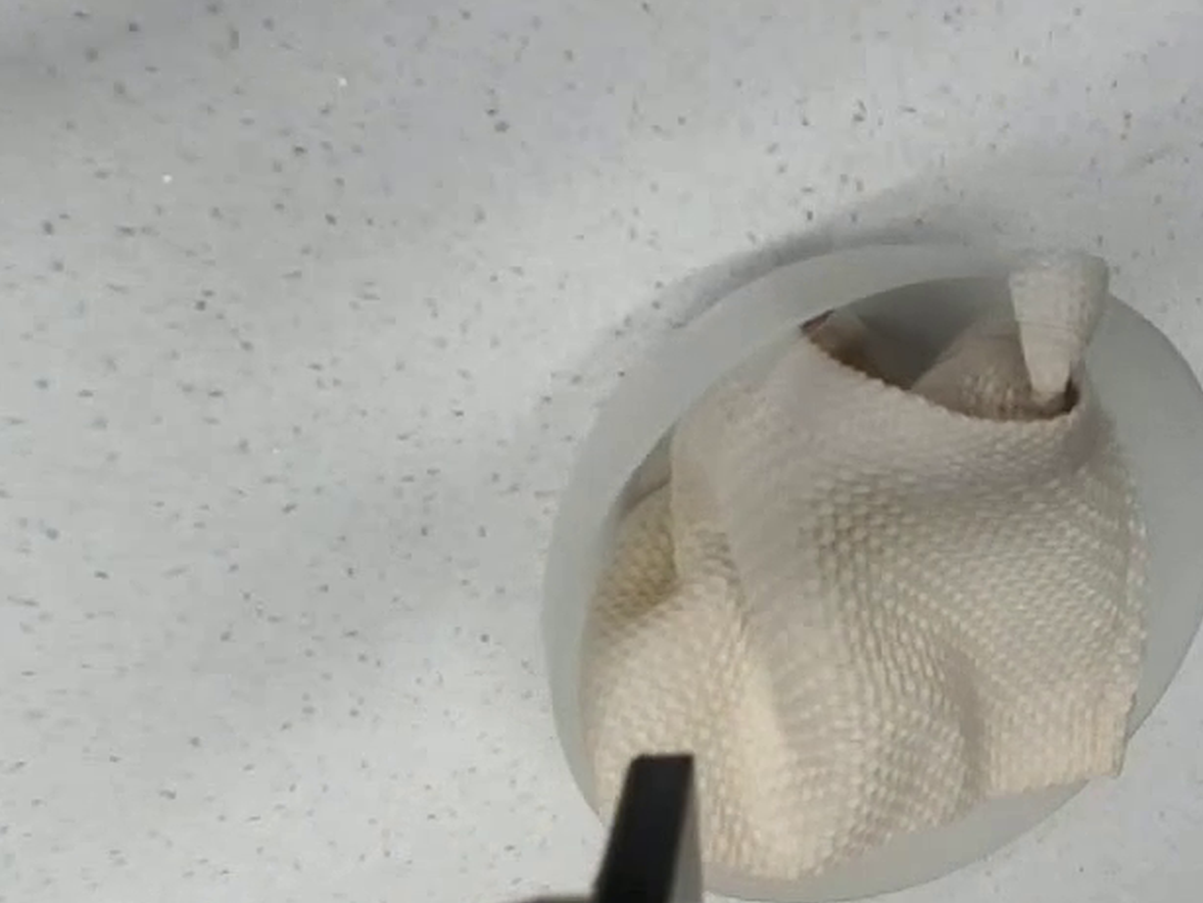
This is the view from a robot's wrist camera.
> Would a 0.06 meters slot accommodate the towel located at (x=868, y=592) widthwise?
No
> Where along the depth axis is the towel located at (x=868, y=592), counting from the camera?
The towel located at (x=868, y=592) sits about 34 centimeters away.
